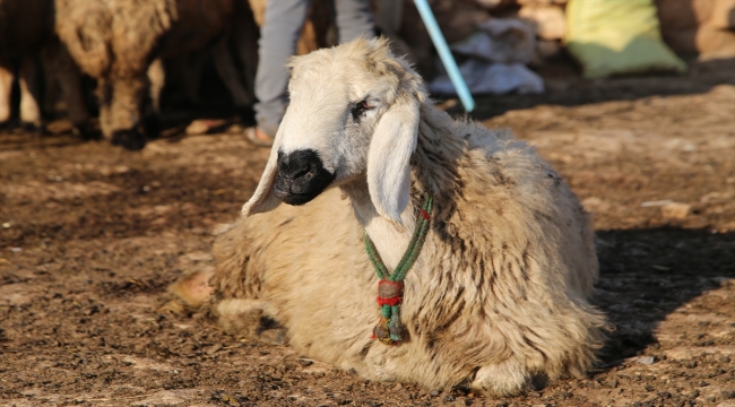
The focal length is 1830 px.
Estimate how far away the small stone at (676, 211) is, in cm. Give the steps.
Edge pixels: (661, 209), (691, 210)
Real size ≈ 17.0 cm
Apparent size = √((691 - 661)² + (210 - 209)²) = 30 px
Depth = focal length · real size / apparent size = 1830 · 17.0 / 30 = 1037.0 cm
